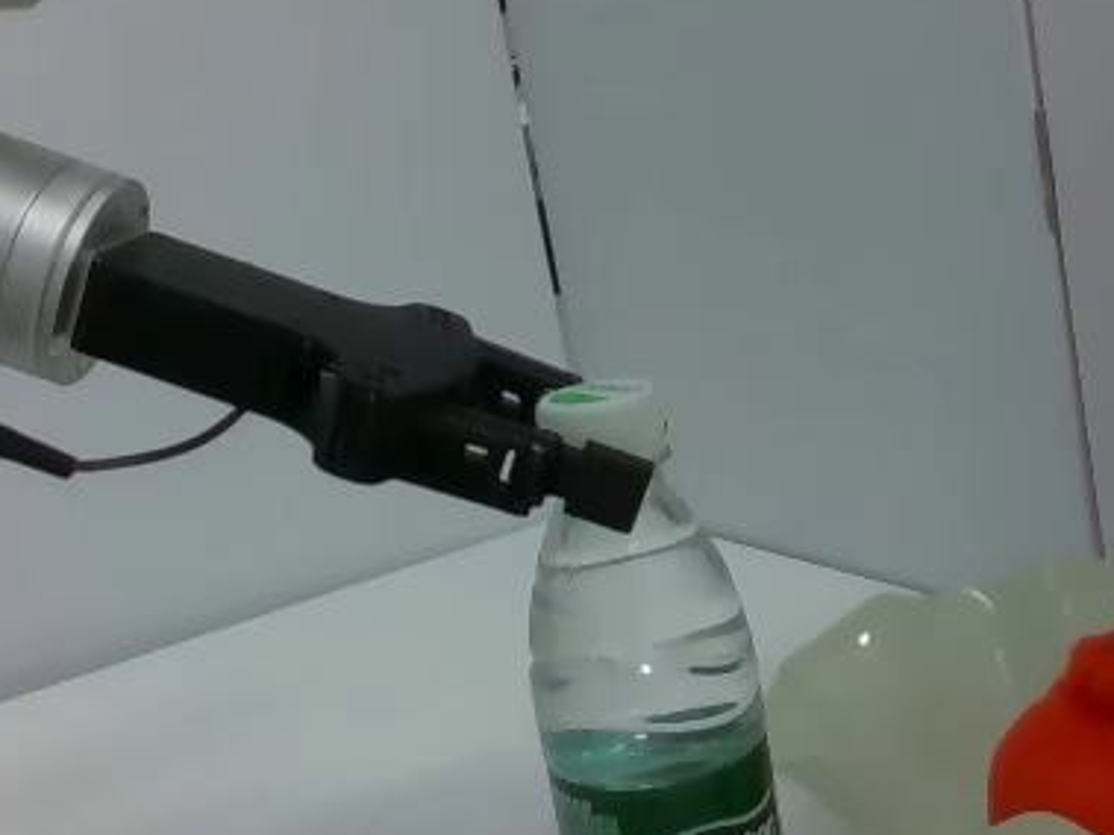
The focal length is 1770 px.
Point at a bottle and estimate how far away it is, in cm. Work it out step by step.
Location: (645, 665)
Endpoints: (544, 744), (761, 705)
Apparent span = √((761 - 544)² + (744 - 705)²) = 220 px
Actual span ≈ 5.8 cm
Distance from the camera = focal length × actual span / apparent span = 1770 × 5.8 / 220 = 46.7 cm
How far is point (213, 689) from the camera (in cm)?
86.4
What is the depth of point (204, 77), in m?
0.931
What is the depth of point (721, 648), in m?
0.461
